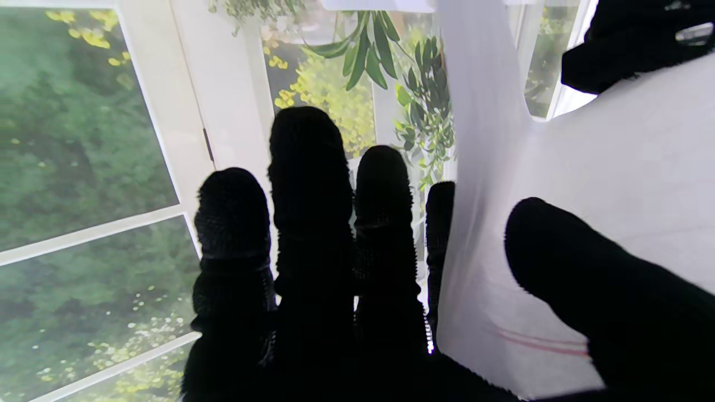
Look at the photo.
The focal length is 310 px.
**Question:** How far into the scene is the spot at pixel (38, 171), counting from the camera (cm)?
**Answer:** About 27.6 cm

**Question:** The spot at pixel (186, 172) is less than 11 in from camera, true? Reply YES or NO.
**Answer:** NO

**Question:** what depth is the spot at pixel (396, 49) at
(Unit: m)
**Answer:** About 0.531 m

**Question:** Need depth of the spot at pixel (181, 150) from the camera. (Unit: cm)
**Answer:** About 35.1 cm

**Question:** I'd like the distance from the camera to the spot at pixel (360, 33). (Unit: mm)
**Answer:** About 466 mm

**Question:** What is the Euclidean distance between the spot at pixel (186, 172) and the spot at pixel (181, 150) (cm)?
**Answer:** About 2.6 cm

